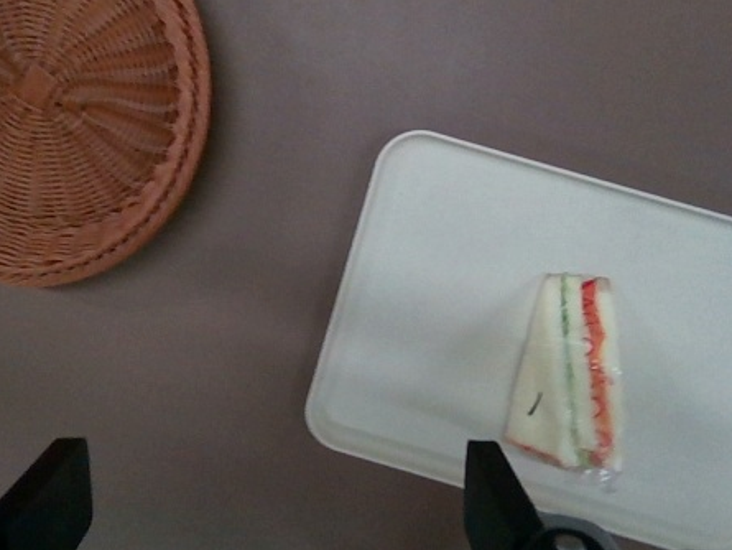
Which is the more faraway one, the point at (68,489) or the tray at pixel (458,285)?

the tray at pixel (458,285)

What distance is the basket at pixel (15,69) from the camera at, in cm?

47 centimeters

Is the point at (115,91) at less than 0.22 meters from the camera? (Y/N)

N

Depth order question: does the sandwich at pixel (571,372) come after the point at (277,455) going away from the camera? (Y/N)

N

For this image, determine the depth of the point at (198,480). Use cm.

55 centimeters

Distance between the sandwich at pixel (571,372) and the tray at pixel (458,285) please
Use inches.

4 inches

